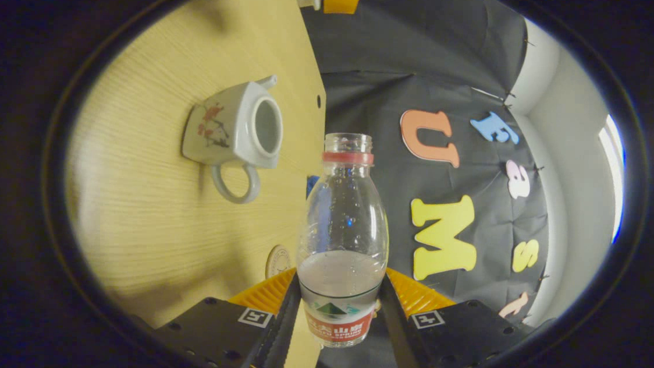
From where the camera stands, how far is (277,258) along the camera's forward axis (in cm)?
30.5

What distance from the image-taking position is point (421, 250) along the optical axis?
62.3 centimetres

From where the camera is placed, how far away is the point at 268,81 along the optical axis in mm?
139

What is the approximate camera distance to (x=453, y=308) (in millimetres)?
55

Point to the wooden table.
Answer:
(144, 218)

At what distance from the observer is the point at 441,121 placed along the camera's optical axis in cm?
84.6

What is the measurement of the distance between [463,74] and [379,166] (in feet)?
3.654

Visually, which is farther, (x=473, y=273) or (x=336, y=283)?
(x=473, y=273)

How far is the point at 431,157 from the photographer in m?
0.771

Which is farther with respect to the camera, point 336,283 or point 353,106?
point 353,106

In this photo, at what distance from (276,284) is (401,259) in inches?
25.73

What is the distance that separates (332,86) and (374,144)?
1.632ft

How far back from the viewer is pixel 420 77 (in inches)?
38.10

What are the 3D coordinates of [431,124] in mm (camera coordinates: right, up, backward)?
(547, 363, -837)

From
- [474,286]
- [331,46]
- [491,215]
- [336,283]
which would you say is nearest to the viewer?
[336,283]

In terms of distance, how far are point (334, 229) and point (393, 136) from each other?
32.39 inches

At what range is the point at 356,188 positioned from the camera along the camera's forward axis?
4.36 inches

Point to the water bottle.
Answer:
(342, 235)

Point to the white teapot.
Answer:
(235, 130)

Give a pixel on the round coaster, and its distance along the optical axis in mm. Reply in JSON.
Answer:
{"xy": [278, 261], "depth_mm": 305}

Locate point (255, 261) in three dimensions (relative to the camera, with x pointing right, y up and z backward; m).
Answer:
(-0.109, -0.129, -0.244)
